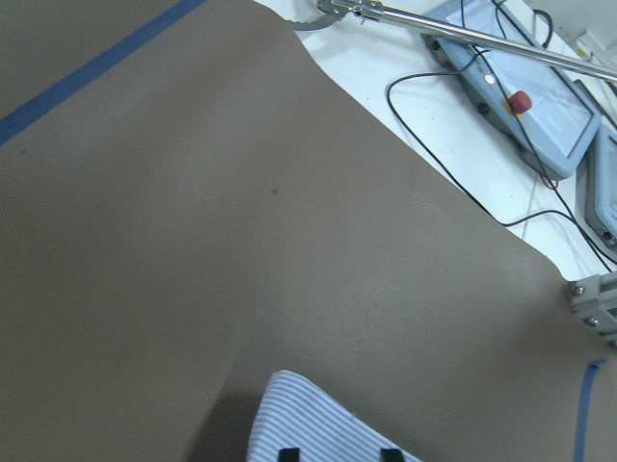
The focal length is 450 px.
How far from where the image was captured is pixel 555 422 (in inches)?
12.28

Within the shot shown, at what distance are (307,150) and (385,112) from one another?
258mm

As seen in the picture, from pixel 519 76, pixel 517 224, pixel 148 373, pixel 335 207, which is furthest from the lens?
pixel 519 76

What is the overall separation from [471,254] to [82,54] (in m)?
0.289

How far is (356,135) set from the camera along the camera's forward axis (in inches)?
12.98

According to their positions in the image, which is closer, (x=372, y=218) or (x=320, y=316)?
(x=320, y=316)

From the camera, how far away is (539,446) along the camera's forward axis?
296mm

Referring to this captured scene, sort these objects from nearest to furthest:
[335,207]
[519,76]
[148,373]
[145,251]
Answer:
1. [148,373]
2. [145,251]
3. [335,207]
4. [519,76]

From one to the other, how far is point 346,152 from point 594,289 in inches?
8.89

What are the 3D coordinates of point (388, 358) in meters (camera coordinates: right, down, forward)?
(0.048, 0.075, 0.267)

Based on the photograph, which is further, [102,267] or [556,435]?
[556,435]

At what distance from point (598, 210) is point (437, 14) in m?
0.354

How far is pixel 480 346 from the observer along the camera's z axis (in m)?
0.306

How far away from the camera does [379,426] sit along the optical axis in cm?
24.7

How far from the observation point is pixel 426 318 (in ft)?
0.962

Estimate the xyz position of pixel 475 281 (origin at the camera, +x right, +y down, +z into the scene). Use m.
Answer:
(0.122, 0.035, 0.328)

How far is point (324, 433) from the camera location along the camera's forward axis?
0.681 feet

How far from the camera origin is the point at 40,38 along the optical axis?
0.242m

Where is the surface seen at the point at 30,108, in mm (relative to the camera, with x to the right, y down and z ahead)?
(-140, -63, 224)

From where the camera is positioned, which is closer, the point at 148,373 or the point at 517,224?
the point at 148,373

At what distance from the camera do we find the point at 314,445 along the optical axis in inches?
8.05

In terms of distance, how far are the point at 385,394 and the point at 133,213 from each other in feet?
0.558

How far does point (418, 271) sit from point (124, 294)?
187 mm
